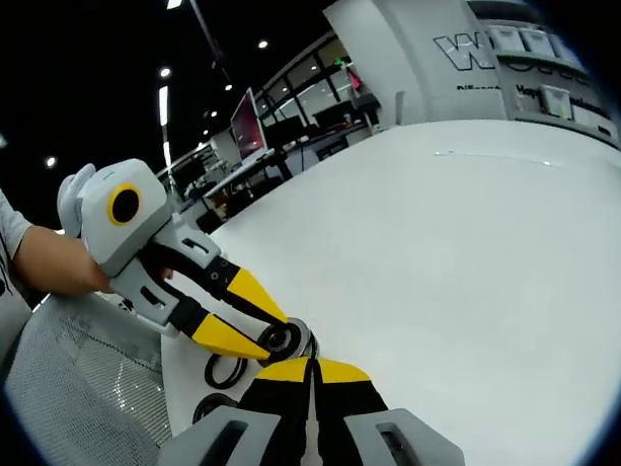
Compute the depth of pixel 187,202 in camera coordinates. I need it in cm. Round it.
286
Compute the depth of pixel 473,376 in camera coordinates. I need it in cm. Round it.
7
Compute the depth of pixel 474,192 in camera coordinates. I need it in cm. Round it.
20
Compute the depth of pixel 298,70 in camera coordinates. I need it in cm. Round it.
290
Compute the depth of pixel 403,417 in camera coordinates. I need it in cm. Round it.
4
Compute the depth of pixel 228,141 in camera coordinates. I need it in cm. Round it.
400
